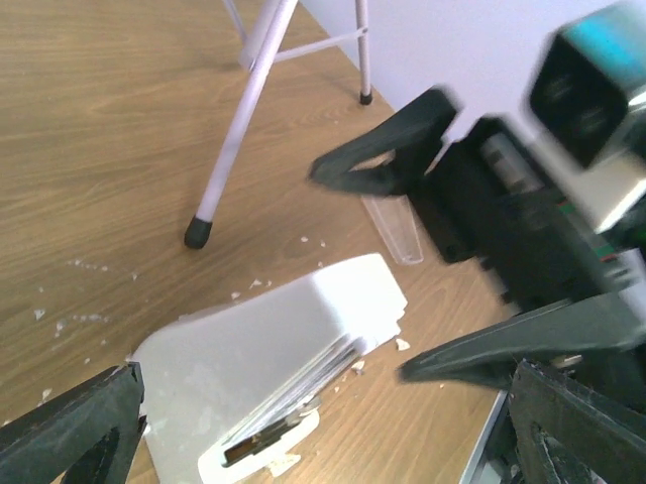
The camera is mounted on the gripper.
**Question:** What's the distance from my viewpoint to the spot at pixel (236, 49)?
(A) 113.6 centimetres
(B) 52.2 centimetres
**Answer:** B

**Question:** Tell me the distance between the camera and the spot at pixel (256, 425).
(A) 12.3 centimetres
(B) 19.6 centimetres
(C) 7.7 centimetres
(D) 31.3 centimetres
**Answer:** B

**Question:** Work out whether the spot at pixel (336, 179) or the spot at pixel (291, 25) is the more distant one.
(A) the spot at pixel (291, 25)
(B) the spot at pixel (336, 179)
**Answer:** A

